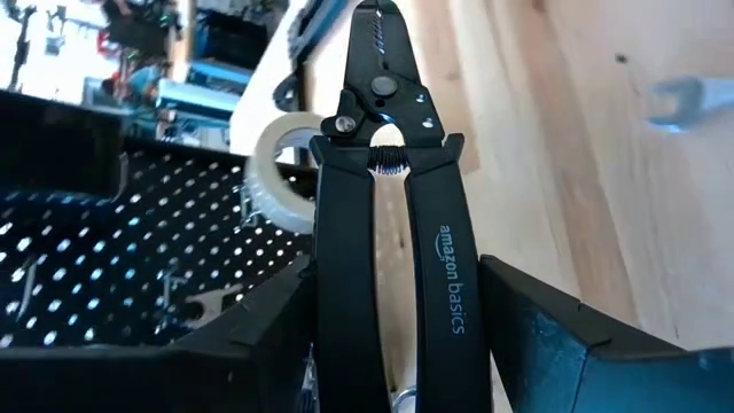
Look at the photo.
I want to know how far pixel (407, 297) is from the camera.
I'd say 37.6 centimetres.
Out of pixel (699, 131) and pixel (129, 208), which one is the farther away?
The farther one is pixel (129, 208).
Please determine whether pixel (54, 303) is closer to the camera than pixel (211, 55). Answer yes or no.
yes
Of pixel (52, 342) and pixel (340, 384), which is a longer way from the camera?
Pixel (52, 342) is more distant.
